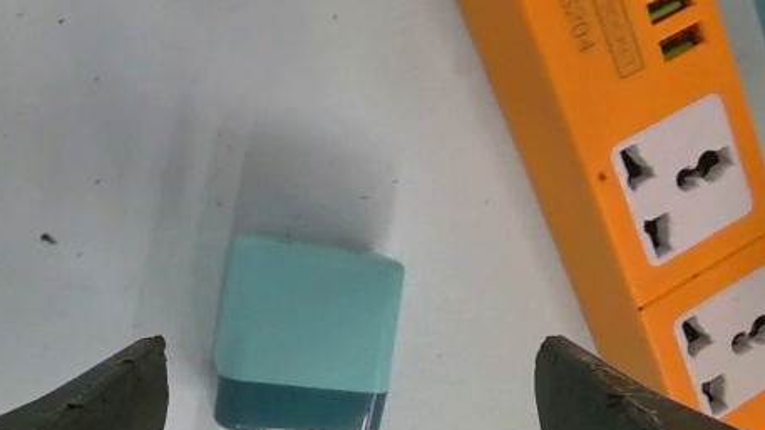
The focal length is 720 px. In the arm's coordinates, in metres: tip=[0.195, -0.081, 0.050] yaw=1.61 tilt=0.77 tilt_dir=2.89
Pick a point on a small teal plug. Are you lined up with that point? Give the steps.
Small teal plug: at (308, 310)
Where the gripper would land, going straight down: (329, 341)
Offset right in the picture ≈ -0.005 m
Offset up in the picture ≈ 0.007 m
Picture right, in the arm's axes = (cos(yaw), sin(yaw)) = (cos(1.61), sin(1.61)) = (-0.039, 0.999)
Picture up, in the arm's axes = (-sin(yaw), cos(yaw)) = (-0.999, -0.039)
Move = offset right × picture right + offset up × picture up = -0.005 × (-0.039, 0.999) + 0.007 × (-0.999, -0.039) = (-0.007, -0.005) m
New position = tip + move = (0.195, -0.081) + (-0.007, -0.005) = (0.188, -0.086) m
Length of the move = √((-0.007)² + (-0.005)²) = 0.009 m
Lined up (within 0.02 m)? 0.009 < 0.02, so yes
